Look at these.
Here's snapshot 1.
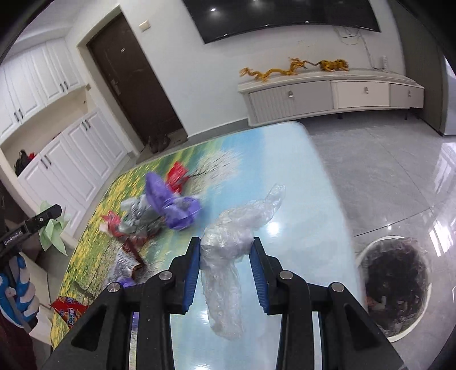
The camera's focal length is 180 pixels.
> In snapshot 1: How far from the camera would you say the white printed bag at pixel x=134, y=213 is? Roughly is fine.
Depth: 25cm.
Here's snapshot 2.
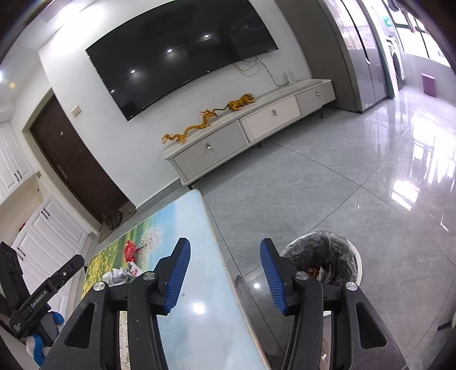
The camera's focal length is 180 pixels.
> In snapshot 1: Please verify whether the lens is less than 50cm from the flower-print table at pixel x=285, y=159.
Yes
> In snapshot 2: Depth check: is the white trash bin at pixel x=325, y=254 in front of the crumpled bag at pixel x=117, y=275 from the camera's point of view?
No
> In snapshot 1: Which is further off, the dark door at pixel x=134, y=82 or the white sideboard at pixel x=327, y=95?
The more distant is the dark door.
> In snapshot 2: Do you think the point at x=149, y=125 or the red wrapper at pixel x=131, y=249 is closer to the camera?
The red wrapper at pixel x=131, y=249.
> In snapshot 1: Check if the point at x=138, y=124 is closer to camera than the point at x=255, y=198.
No
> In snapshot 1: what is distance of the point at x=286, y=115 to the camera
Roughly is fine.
I'd estimate 106cm.
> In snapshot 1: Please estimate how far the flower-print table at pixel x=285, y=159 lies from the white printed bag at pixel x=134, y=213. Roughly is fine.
Estimated: 26cm.
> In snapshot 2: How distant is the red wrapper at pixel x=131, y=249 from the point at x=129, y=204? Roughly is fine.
Approximately 189cm.
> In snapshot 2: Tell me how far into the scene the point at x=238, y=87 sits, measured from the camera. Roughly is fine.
Estimated at 138cm.
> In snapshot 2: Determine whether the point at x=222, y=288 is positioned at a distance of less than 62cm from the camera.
Yes
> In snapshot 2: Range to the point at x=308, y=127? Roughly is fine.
It's 148cm away.
